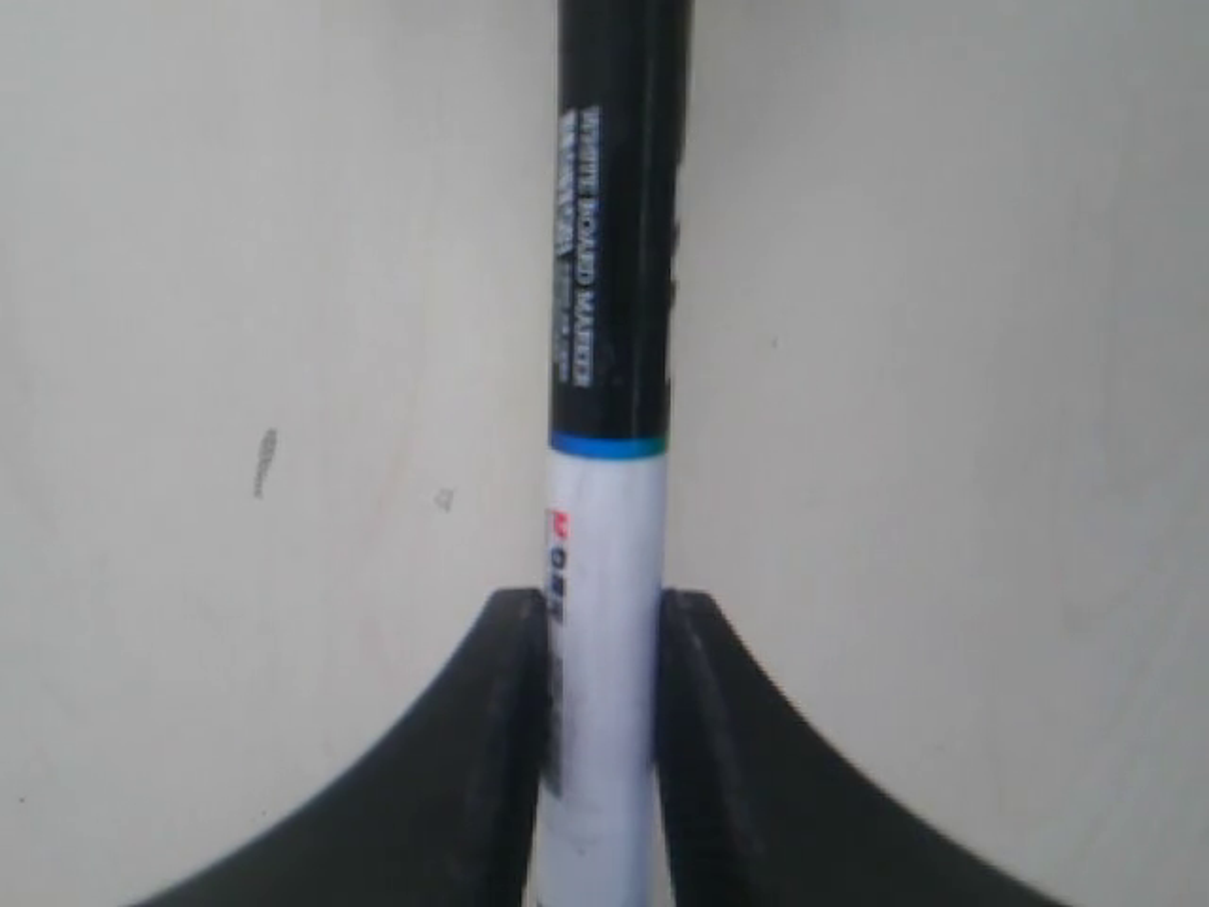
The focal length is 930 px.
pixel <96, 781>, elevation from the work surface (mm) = 0
